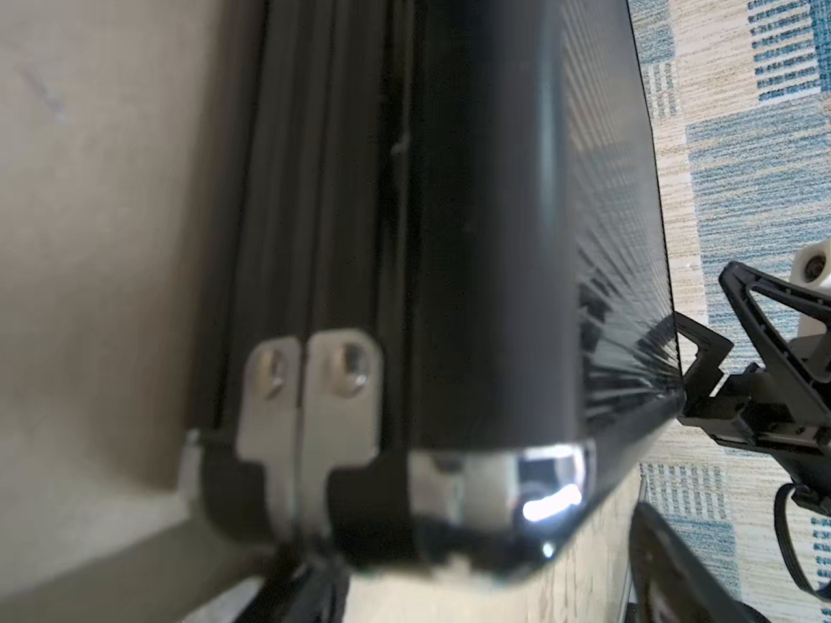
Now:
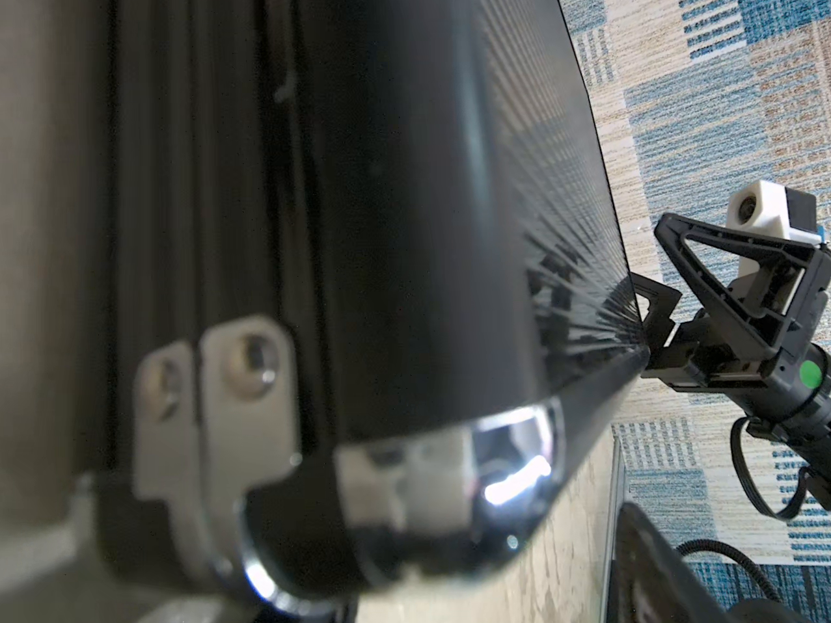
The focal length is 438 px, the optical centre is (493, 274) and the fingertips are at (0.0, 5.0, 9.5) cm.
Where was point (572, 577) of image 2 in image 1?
[588, 612]
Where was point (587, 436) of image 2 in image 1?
[616, 473]
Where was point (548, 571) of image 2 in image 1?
[566, 602]
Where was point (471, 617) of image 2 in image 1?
out of view
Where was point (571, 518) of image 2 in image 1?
[592, 553]
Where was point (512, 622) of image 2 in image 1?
out of view
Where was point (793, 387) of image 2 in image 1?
out of view
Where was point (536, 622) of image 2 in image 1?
out of view
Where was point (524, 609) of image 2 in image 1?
out of view
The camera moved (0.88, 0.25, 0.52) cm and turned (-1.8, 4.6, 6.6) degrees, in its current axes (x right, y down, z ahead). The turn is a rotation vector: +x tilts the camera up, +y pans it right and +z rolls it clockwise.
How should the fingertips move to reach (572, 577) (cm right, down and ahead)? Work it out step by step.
In image 1: (588, 612)
Lens distortion: small, but non-square pixels can throw off triangulation
Estimated depth: about 27.8 cm
Right of the camera: about 5.1 cm
Down from the camera: about 18.1 cm
Offset = (right, down, depth) - fingertips = (5.1, 18.1, 27.8) - (0.0, 5.0, 9.5) = (5.1, 13.1, 18.3) cm
Between the fingers? no
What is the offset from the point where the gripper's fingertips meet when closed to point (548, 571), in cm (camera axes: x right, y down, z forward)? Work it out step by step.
In image 1: (566, 602)
Lens distortion: small, but non-square pixels can throw off triangulation
Estimated depth: about 23.8 cm
Right of the camera: about 3.0 cm
Down from the camera: about 15.2 cm
Offset = (right, down, depth) - fingertips = (3.0, 15.2, 23.8) - (0.0, 5.0, 9.5) = (3.0, 10.2, 14.3) cm
Between the fingers? no
